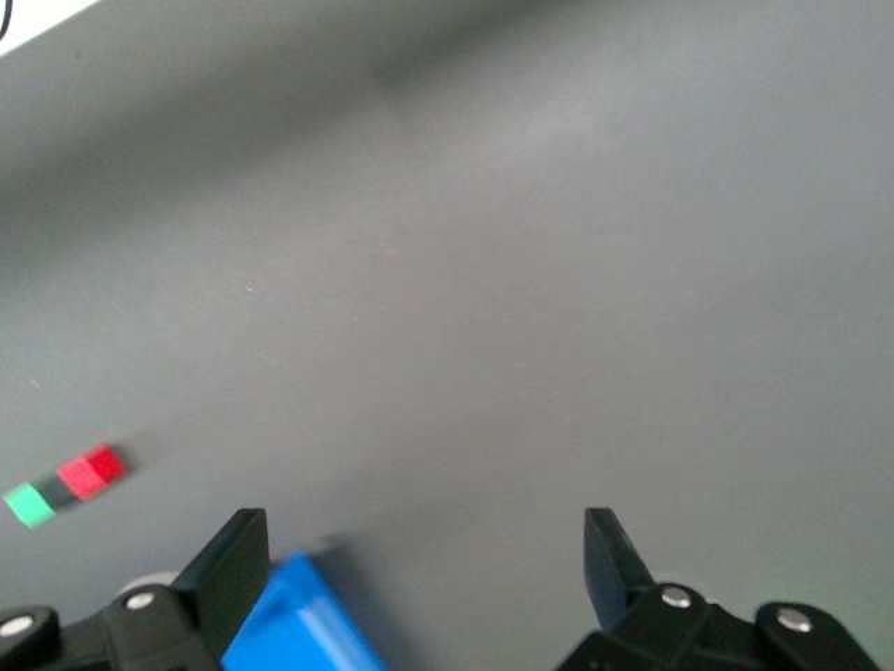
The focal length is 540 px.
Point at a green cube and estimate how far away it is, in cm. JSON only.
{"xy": [25, 502], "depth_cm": 59.9}
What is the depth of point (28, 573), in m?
0.615
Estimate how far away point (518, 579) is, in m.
0.605
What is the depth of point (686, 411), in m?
0.575
